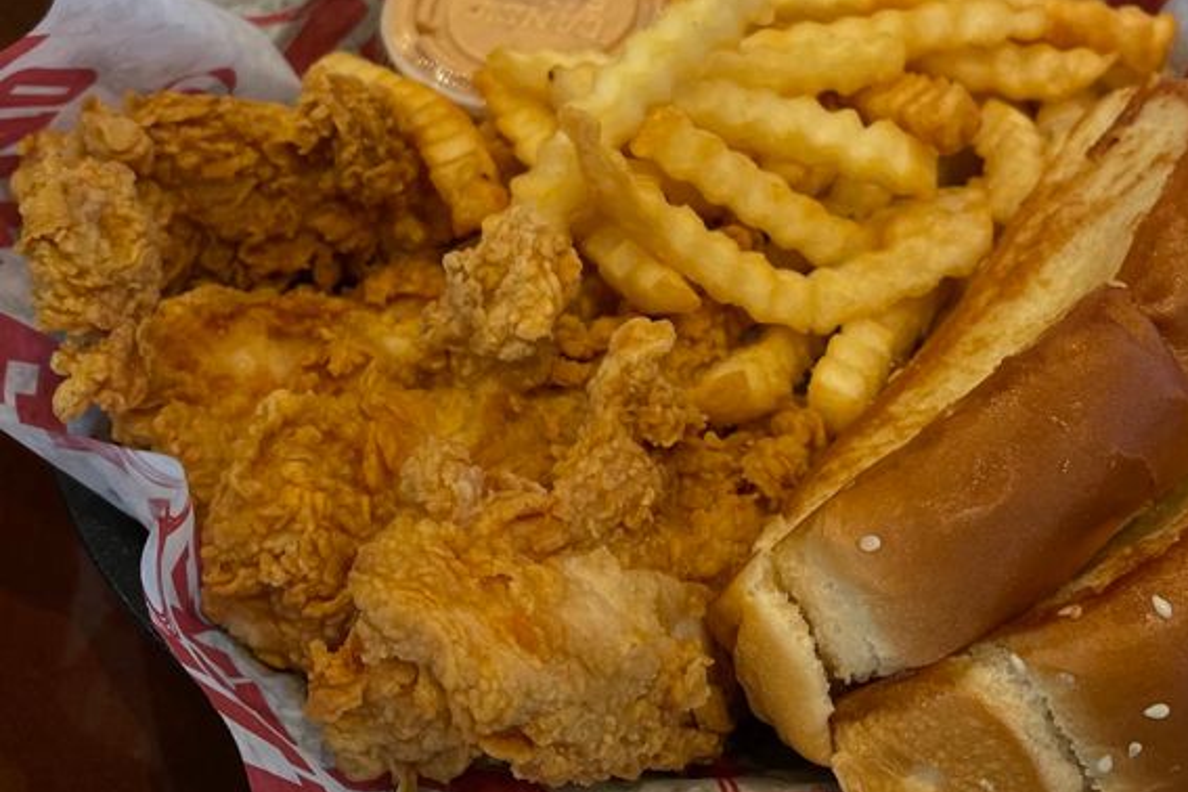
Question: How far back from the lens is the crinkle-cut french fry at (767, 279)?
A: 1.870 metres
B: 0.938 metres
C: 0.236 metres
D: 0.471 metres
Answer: D

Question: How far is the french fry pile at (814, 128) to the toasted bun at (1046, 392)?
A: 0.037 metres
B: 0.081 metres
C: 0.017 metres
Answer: B

